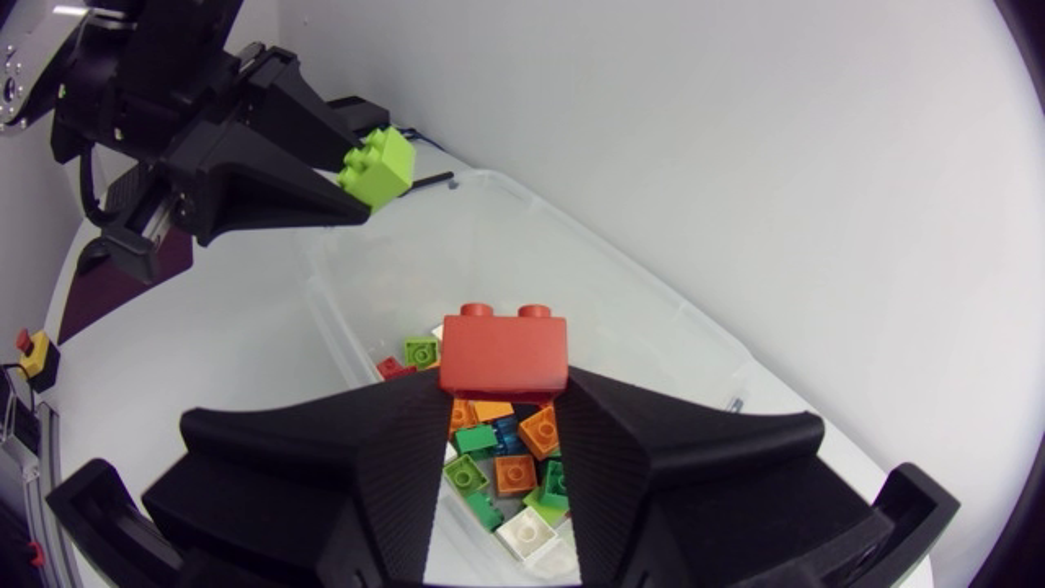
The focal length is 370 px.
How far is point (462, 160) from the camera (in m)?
0.769
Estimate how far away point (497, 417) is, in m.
0.302
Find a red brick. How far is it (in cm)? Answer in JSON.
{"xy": [503, 347], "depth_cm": 9.0}
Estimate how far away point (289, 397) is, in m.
0.316
